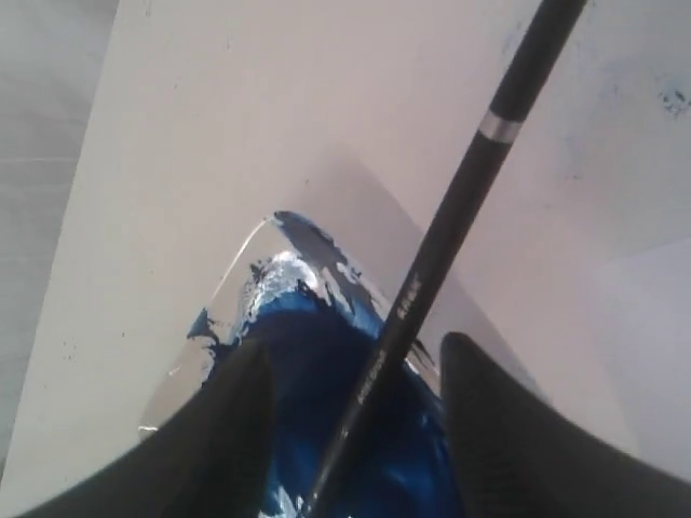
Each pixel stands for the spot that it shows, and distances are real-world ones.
Prompt: How long would a straight line from pixel (664, 271) to pixel (546, 495) be?
Response: about 10.1 cm

Prompt: How long would a straight line from pixel (105, 437) to pixel (252, 168) be?
Response: about 30.2 cm

Prompt: How long would a straight line from pixel (248, 385) to pixel (228, 498) be?
Response: about 2.6 cm

Prompt: camera to pixel (248, 385) distance pls
Response: about 9.9 cm

Prompt: Tell me which of pixel (252, 168) and pixel (656, 353) sits nearer to the lens.
Response: pixel (656, 353)

Prompt: Distance from camera: which is greater, pixel (664, 271) or pixel (546, 495)?
Response: pixel (664, 271)

